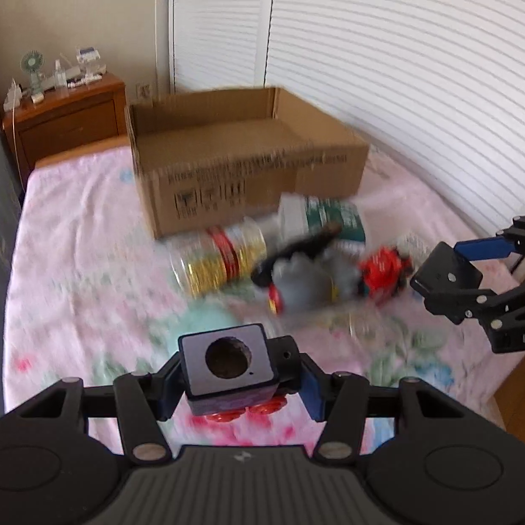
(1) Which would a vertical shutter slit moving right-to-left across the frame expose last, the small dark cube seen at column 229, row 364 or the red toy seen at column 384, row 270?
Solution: The small dark cube.
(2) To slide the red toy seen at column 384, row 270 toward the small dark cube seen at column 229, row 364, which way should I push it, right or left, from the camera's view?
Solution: Left.
